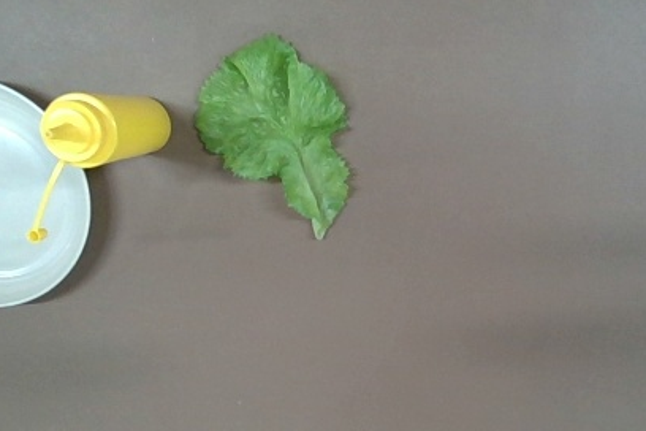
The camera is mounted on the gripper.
Measured across, the leaf seen at (271, 116) comes to 13.9 cm.
The leaf seen at (271, 116) appears at a camera distance of 51.2 cm.
